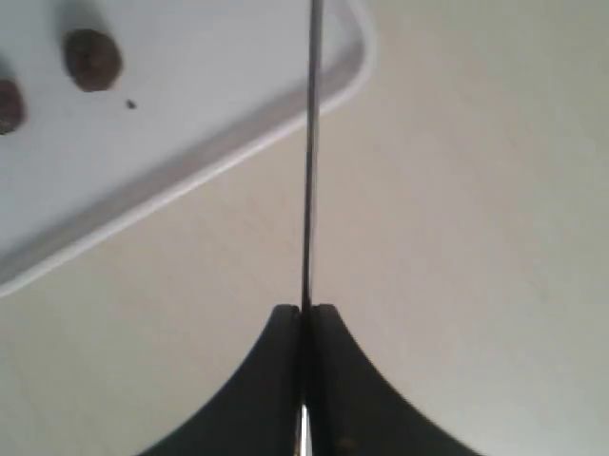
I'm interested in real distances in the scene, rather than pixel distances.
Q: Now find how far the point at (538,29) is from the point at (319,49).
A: Around 12.6 centimeters, point to point.
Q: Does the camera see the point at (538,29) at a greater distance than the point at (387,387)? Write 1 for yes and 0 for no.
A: 1
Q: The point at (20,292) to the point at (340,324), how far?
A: Best guess: 22.5 centimeters.
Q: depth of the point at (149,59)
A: The depth is 24.9 centimeters.
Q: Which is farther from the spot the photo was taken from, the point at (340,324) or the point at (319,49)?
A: The point at (319,49) is further away.
